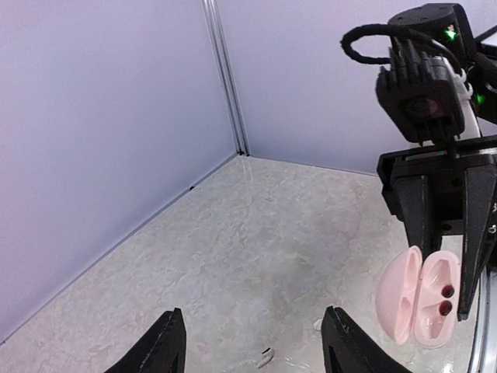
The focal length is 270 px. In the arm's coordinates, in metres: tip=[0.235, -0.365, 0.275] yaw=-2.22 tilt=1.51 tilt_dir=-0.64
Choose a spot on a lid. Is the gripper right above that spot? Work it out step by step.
Lid: pixel (395, 299)
Going straight down, the gripper lands: below the picture
Error right in the picture ≈ 0.063 m
Error up in the picture ≈ 0.009 m
Picture right, in the arm's axes = (cos(yaw), sin(yaw)) = (cos(-2.22), sin(-2.22)) = (-0.605, -0.797)
Picture up, in the arm's axes = (-sin(yaw), cos(yaw)) = (0.797, -0.605)
Move = error right · picture right + error up · picture up = 0.063 · (-0.605, -0.797) + 0.009 · (0.797, -0.605) = (-0.031, -0.056) m
Goal = tip + move = (0.235, -0.365) + (-0.031, -0.056) = (0.204, -0.421) m
Distance to move = √((-0.031)² + (-0.056)²) = 0.064 m
Lined up (within 0.02 m)? 0.064 ≥ 0.02, so no
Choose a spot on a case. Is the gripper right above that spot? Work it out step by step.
Case: pixel (423, 299)
Going straight down, the gripper lands: below the picture
Error right in the picture ≈ 0.077 m
Error up in the picture ≈ 0.006 m
Picture right, in the arm's axes = (cos(yaw), sin(yaw)) = (cos(-2.22), sin(-2.22)) = (-0.605, -0.797)
Picture up, in the arm's axes = (-sin(yaw), cos(yaw)) = (0.797, -0.605)
Move = error right · picture right + error up · picture up = 0.077 · (-0.605, -0.797) + 0.006 · (0.797, -0.605) = (-0.042, -0.065) m
Goal = tip + move = (0.235, -0.365) + (-0.042, -0.065) = (0.193, -0.430) m
Distance to move = √((-0.042)² + (-0.065)²) = 0.077 m
Lined up (within 0.02 m)? 0.077 ≥ 0.02, so no
